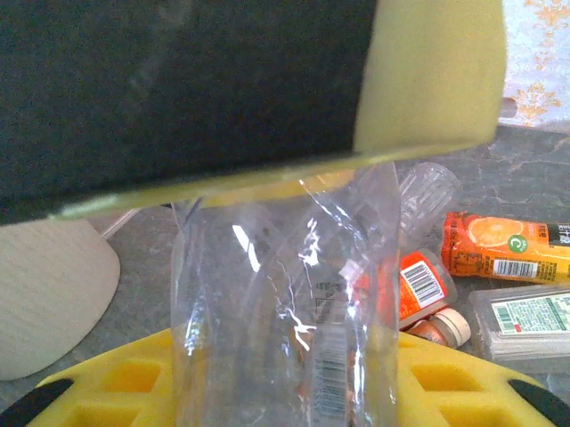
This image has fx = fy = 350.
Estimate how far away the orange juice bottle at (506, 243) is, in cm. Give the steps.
Physical size ≈ 5.6 cm
Opposite edges: (504, 278), (509, 219)
Size in pixels = sqrt((509 - 504)^2 + (278 - 219)^2) = 59 px
Distance = focal length * physical size / size in pixels = 350 * 5.6 / 59 = 33.2 cm
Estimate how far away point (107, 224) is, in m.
0.629
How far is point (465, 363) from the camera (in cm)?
6.9
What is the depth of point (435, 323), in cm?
30.7
